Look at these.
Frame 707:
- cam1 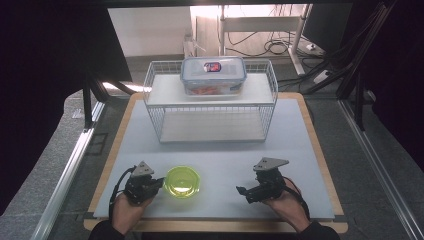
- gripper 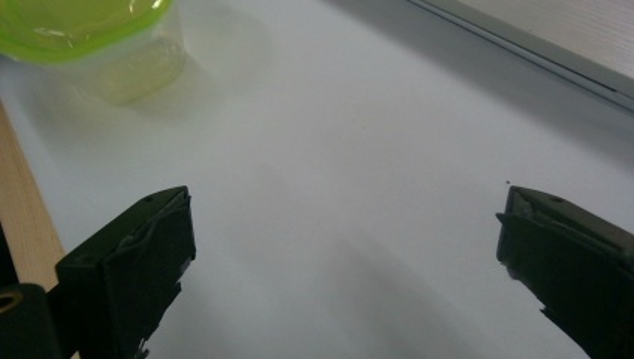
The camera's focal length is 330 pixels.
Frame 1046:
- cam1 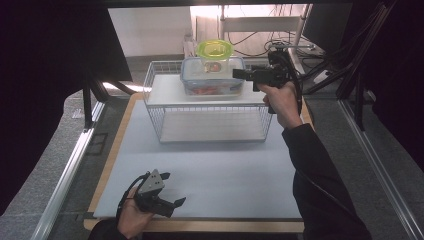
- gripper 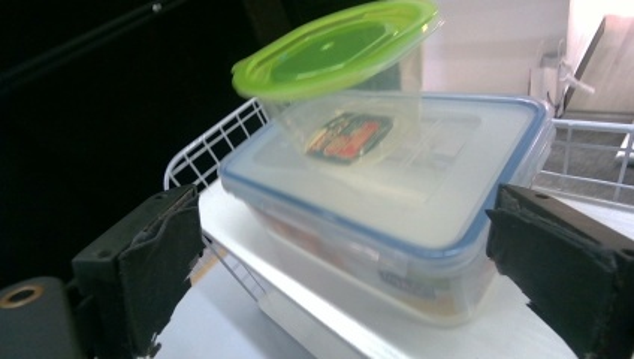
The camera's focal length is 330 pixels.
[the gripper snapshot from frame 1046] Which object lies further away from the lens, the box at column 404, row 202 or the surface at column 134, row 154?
surface at column 134, row 154
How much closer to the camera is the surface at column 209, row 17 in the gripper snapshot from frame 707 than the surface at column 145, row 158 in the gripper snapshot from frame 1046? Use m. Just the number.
0.913
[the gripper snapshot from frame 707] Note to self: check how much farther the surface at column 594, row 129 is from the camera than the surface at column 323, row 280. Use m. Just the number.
0.027
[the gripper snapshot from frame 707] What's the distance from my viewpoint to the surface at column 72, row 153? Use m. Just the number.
0.194
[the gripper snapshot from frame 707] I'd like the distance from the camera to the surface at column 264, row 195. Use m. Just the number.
0.169
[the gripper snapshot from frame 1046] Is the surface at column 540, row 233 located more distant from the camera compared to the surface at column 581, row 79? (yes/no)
No
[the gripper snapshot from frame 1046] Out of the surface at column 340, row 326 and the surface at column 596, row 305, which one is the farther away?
surface at column 340, row 326
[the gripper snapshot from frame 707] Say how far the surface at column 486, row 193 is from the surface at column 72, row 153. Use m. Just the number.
0.234
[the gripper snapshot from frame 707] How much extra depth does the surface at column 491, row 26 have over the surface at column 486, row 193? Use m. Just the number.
0.046
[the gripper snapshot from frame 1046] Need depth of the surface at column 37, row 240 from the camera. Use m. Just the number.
1.007
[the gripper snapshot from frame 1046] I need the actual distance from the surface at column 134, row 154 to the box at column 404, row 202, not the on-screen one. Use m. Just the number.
1.199
